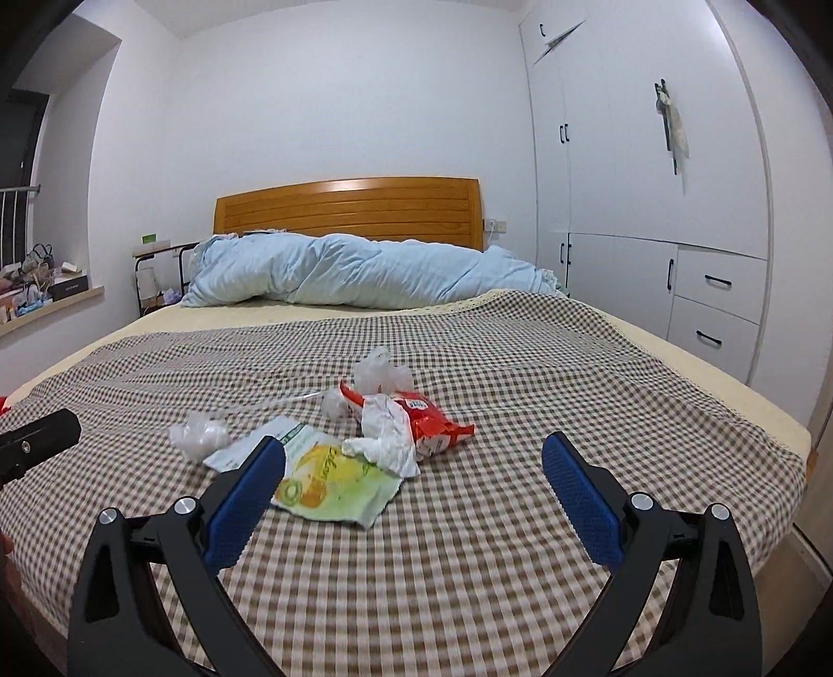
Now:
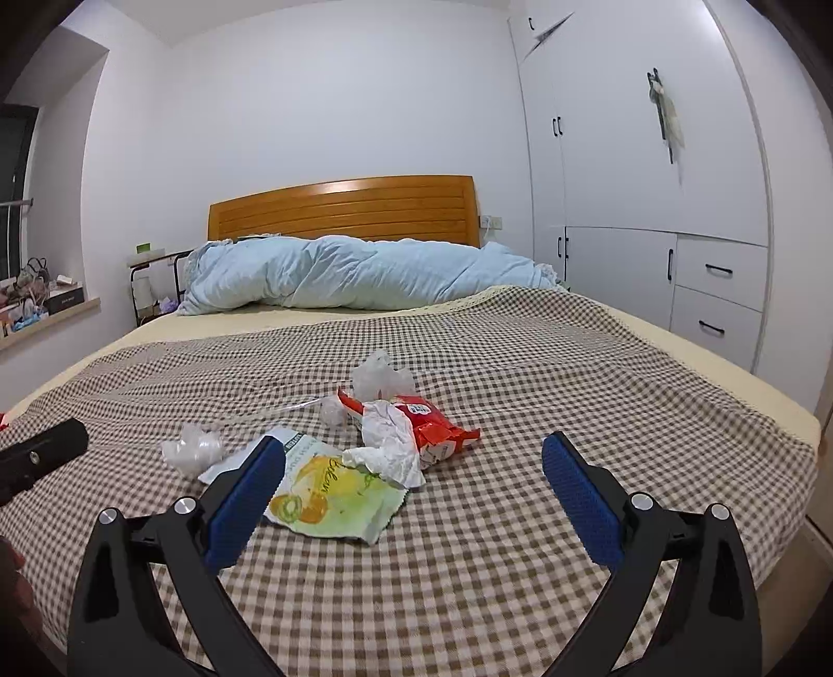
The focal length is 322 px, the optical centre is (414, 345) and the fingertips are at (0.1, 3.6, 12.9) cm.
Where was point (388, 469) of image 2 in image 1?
[386, 459]
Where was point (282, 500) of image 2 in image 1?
[284, 484]
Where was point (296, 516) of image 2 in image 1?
[296, 500]
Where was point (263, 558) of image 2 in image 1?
[264, 538]
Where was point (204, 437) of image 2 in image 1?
[210, 424]
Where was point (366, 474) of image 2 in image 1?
[364, 463]
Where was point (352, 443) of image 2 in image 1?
[351, 434]
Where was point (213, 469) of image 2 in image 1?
[218, 454]
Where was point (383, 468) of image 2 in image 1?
[381, 458]
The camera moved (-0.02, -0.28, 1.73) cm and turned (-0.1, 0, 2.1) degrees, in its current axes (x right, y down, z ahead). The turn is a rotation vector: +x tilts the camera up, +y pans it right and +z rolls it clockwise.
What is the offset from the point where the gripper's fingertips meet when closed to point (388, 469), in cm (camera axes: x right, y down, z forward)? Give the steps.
In image 1: (386, 459)
Lens distortion: too large to triangulate
Estimated depth ≈ 26.4 cm
Right of the camera ≈ -2.2 cm
Down from the camera ≈ 10.8 cm
Offset = (right, down, depth) - fingertips = (-2.2, 10.8, 26.4) - (0.1, 3.6, 12.9) = (-2.3, 7.2, 13.5) cm
If I closed now, would that point be between the fingertips? no
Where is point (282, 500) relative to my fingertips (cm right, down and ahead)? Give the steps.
In image 1: (284, 484)
Lens distortion: too large to triangulate
Estimated depth ≈ 22.9 cm
Right of the camera ≈ -11.0 cm
Down from the camera ≈ 12.9 cm
Offset = (right, down, depth) - fingertips = (-11.0, 12.9, 22.9) - (0.1, 3.6, 12.9) = (-11.1, 9.3, 10.0) cm
If I closed now, would that point be between the fingertips? no
